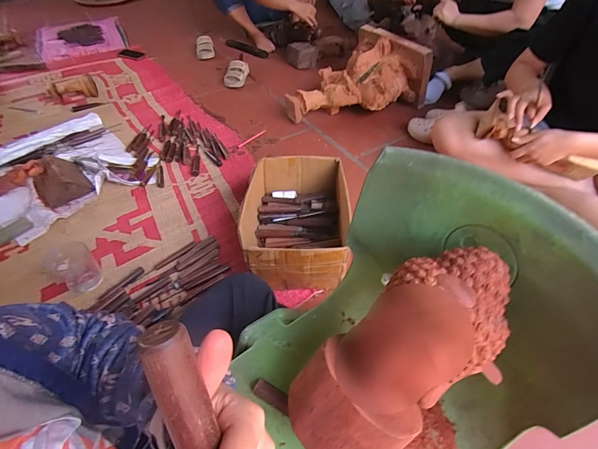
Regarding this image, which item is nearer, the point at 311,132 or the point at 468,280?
the point at 468,280

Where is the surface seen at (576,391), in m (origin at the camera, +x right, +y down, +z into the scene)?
(0.231, 0.138, 0.274)

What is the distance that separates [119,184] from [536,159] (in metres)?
1.166

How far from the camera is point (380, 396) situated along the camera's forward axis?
30.7 centimetres

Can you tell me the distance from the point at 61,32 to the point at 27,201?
1383 millimetres

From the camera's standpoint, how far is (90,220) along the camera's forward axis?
3.055 ft

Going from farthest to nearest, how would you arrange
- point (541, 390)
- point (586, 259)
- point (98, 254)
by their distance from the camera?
point (98, 254)
point (541, 390)
point (586, 259)

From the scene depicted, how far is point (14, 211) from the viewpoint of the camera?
0.913 m

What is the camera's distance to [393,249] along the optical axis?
41.6cm

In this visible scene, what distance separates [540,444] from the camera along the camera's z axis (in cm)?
56.9

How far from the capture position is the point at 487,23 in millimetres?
1130

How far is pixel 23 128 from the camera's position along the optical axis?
123.3 centimetres

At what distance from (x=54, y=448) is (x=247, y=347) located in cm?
24.0

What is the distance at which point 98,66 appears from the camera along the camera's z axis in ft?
5.046

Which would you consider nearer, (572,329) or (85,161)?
(572,329)

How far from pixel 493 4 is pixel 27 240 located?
5.642ft

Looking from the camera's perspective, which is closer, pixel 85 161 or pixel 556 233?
pixel 556 233

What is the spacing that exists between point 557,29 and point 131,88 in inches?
59.91

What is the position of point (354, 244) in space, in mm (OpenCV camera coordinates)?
(75, 27, 444)

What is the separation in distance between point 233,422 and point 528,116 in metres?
0.930

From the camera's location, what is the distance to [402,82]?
1.233 meters

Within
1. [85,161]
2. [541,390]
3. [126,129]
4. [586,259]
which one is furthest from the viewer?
[126,129]

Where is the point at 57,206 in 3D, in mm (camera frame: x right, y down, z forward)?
(-700, -51, 953)
